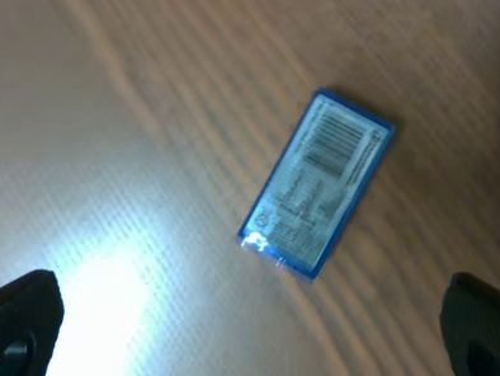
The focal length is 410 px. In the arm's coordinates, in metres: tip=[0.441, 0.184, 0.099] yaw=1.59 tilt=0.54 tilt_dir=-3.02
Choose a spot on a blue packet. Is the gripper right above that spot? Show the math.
Blue packet: pixel (325, 168)
Spot straight below the gripper: (258, 239)
Error right in the picture ≈ 0.030 m
Error up in the picture ≈ 0.031 m
Picture right, in the arm's axes = (cos(yaw), sin(yaw)) = (cos(1.59), sin(1.59)) = (-0.019, 1.000)
Picture up, in the arm's axes = (-sin(yaw), cos(yaw)) = (-1.000, -0.019)
Move = error right · picture right + error up · picture up = 0.030 · (-0.019, 1.000) + 0.031 · (-1.000, -0.019) = (-0.032, 0.029) m
Goal = tip + move = (0.441, 0.184) + (-0.032, 0.029) = (0.409, 0.213) m
Length of the move = √((-0.032)² + 0.029²) = 0.043 m
Lined up (within 0.02 m)? 0.043 ≥ 0.02, so no
